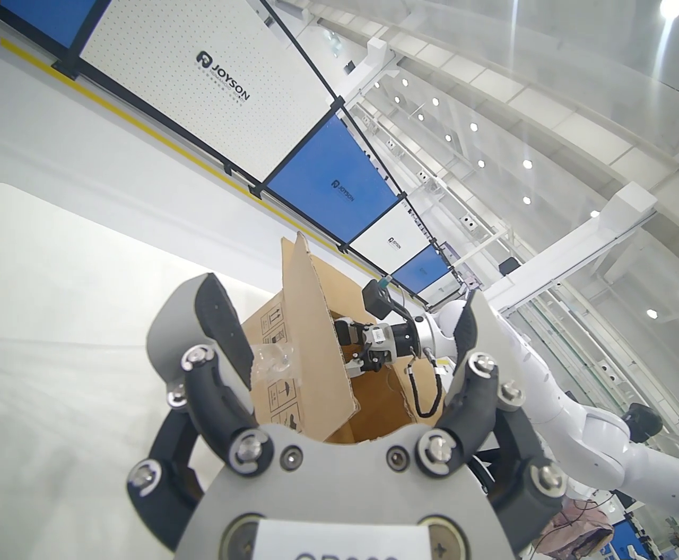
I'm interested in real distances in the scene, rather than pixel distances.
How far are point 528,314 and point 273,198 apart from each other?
29.323ft

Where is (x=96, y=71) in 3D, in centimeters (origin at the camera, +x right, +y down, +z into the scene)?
(-154.9, -130.3, 139.7)

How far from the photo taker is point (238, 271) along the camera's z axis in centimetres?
157.5

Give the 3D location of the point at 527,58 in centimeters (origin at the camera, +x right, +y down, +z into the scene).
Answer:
(448.9, -550.1, 568.6)

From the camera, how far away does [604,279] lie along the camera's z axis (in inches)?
284.26

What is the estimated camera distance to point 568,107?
228.74 inches

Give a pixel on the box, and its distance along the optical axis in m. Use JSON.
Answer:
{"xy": [313, 340], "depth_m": 0.269}

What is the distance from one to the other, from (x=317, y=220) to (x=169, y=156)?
63.66 inches

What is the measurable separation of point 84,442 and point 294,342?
239 millimetres

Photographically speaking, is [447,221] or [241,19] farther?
[447,221]

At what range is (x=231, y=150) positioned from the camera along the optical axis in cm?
208.0

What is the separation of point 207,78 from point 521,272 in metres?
7.390

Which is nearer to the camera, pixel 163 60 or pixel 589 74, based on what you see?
pixel 163 60

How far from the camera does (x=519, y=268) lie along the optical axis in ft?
21.267

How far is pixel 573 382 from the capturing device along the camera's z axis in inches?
292.66

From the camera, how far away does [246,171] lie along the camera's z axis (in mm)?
2258

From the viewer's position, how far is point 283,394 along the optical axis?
30.6 cm

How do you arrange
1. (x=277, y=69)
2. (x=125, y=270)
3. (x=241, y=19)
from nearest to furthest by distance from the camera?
(x=125, y=270) < (x=241, y=19) < (x=277, y=69)
